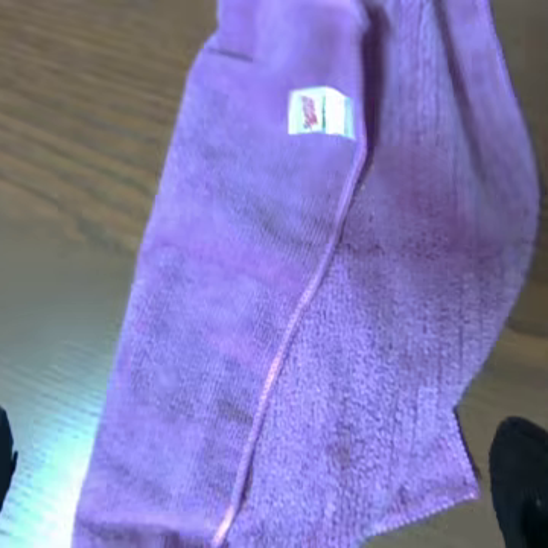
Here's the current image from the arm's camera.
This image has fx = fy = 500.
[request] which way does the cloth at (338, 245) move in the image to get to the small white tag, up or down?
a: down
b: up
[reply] b
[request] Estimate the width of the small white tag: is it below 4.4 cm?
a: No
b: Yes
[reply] b
